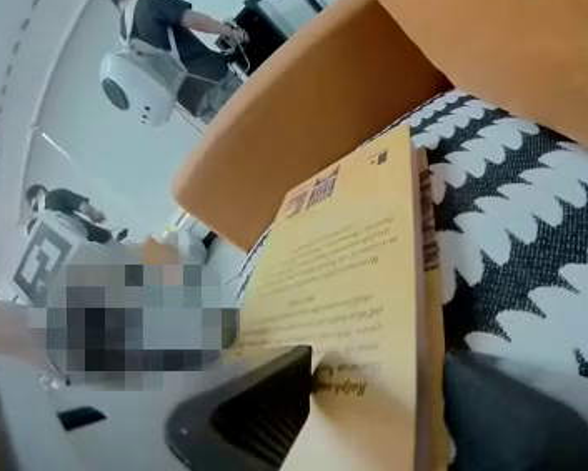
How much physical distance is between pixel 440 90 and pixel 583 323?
1.118 ft

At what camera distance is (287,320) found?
138mm

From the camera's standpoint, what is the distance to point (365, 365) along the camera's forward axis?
0.307 feet

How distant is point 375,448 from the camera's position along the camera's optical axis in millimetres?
72

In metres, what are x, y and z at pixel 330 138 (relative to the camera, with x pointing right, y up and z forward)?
(0.047, 0.139, 0.346)

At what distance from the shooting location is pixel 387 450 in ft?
0.224

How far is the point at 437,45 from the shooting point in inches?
6.14

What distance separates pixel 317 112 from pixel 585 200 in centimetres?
32.1

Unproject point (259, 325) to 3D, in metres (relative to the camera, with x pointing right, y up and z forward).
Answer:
(-0.023, -0.054, 0.155)

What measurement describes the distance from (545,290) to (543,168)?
7.8 cm

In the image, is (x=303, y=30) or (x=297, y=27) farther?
(x=297, y=27)

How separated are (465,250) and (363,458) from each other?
110 millimetres

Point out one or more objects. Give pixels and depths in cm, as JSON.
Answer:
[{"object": "book", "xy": [343, 290], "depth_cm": 11.8}]

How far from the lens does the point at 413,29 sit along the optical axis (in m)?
0.173

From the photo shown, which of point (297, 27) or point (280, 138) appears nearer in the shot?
point (280, 138)

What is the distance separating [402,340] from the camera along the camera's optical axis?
8.8 centimetres

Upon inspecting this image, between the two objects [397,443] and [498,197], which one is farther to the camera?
[498,197]

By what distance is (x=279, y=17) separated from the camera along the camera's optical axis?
1428 mm
